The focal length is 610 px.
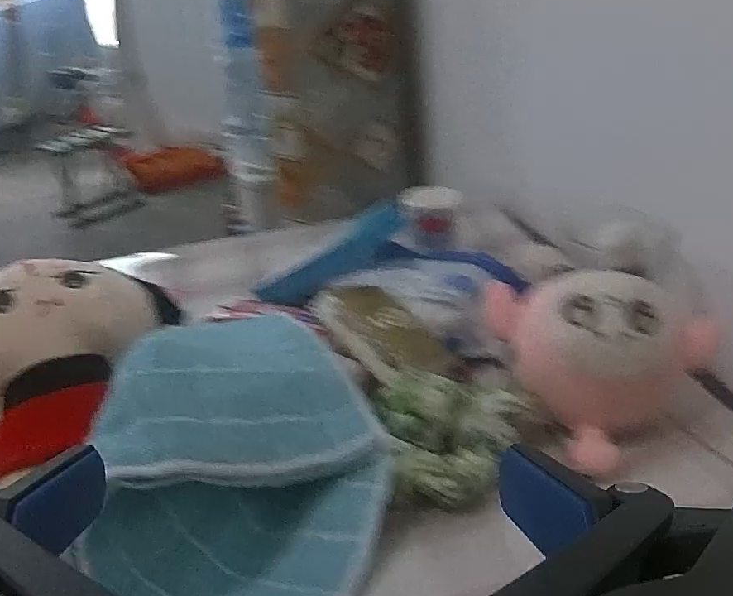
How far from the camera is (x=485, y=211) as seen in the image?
0.603 metres

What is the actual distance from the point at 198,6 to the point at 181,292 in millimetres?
2188

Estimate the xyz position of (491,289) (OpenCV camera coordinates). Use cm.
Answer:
(7.0, -0.5, 34.5)

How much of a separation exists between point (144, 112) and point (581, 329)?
249.8 centimetres

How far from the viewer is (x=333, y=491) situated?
269 mm

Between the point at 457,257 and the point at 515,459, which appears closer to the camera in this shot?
the point at 515,459

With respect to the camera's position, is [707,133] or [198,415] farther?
[707,133]

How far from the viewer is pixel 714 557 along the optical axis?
0.067 m

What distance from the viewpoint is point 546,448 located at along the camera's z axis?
306mm

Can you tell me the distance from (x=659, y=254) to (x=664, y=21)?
0.510 ft

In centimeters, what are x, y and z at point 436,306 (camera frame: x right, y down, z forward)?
(4.3, 0.5, 38.1)

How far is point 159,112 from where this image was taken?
2.429 meters

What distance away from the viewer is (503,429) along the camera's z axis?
0.292 m

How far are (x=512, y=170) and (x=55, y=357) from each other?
48.5 centimetres

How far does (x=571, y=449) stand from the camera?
0.292m

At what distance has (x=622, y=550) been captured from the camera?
0.072 m

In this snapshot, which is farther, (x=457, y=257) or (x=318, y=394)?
(x=457, y=257)

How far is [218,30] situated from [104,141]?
3.940ft

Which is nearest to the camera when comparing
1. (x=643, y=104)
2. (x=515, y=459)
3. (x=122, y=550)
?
(x=515, y=459)

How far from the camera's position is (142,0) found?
2.223 m

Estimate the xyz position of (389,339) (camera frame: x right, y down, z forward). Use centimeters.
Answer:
(1.3, 2.4, 35.4)

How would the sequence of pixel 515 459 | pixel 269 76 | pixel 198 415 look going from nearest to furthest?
pixel 515 459 < pixel 198 415 < pixel 269 76

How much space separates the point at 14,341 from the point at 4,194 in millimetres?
2802
